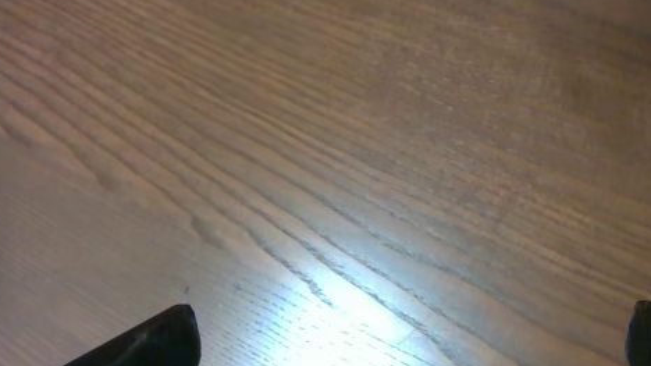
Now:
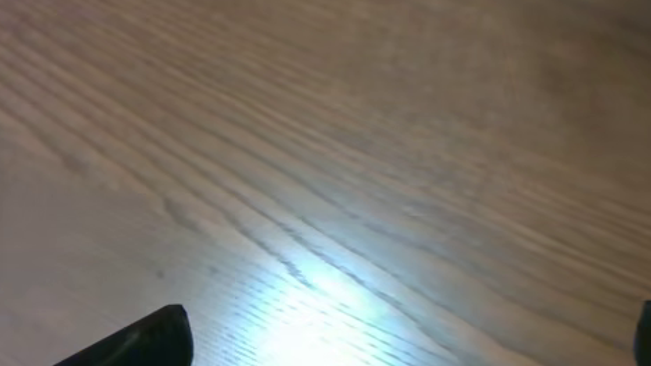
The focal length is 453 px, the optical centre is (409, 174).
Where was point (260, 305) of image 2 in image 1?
[283, 323]
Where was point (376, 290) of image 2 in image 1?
[398, 310]
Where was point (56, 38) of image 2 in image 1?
[93, 60]
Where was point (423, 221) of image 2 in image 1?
[445, 242]
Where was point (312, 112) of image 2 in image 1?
[335, 132]
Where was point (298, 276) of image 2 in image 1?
[320, 295]
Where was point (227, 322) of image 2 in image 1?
[250, 339]
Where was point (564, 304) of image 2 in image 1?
[590, 329]
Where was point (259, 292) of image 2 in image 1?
[282, 310]
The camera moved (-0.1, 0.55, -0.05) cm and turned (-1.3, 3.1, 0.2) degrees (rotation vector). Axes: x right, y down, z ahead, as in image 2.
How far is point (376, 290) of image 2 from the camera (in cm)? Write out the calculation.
In image 1: (398, 310)
Lens distortion: small
Corrected for the turn = (398, 310) rotated by (1.3, -3.1, -0.2) degrees = (374, 299)
Shift in y = 299 - 290 = 9 px, too small to triangulate
Depth by eye: about 26.7 cm
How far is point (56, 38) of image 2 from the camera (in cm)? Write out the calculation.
In image 1: (93, 60)
Lens distortion: small
Corrected for the turn = (93, 60) rotated by (1.3, -3.1, -0.2) degrees = (53, 45)
Shift in y = 45 - 38 = 7 px, too small to triangulate
Depth by eye: about 29.8 cm
